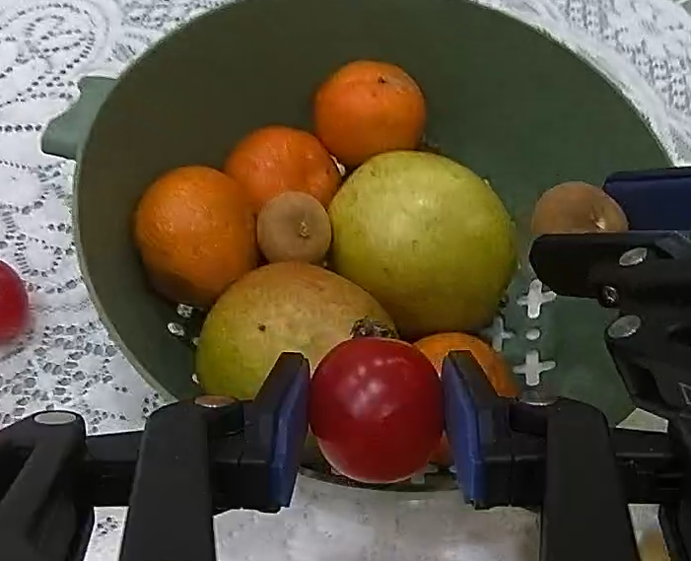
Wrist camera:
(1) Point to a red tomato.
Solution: x=376, y=407
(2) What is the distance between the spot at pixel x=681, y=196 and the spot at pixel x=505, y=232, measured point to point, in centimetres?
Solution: Roughly 7.4 cm
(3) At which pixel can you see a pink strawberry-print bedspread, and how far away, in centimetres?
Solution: Not found
